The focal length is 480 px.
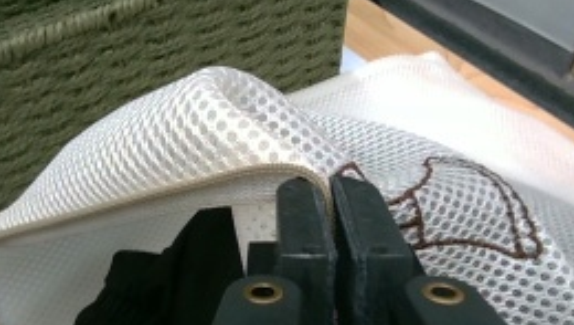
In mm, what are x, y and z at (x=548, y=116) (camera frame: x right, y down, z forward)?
(202, -36, 374)

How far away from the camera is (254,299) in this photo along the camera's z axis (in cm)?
6.9

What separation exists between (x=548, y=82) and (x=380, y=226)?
1.434 m

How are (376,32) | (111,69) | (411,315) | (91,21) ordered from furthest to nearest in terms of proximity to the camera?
1. (376,32)
2. (111,69)
3. (91,21)
4. (411,315)

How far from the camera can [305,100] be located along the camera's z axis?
35.6 centimetres

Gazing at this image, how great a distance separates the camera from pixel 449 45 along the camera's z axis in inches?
58.14

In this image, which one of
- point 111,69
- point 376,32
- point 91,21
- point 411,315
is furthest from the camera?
point 376,32

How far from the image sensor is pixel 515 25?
138.0 cm

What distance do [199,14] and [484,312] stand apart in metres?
0.249

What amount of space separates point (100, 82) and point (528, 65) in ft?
4.482

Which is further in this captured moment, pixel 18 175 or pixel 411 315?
pixel 18 175

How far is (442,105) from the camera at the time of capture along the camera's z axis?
0.356m

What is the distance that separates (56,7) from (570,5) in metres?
1.257

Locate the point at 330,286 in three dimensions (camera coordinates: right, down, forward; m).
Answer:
(0.007, 0.020, 0.078)

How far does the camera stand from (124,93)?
10.94 inches

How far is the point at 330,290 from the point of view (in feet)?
0.256

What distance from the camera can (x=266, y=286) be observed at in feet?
0.234

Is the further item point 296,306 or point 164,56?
point 164,56

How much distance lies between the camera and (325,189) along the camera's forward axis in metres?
0.113

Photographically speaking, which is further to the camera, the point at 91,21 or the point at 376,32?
the point at 376,32

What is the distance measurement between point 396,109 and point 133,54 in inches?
7.37

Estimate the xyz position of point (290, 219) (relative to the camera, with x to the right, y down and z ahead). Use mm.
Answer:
(1, 11, 90)

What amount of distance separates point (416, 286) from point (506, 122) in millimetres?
313
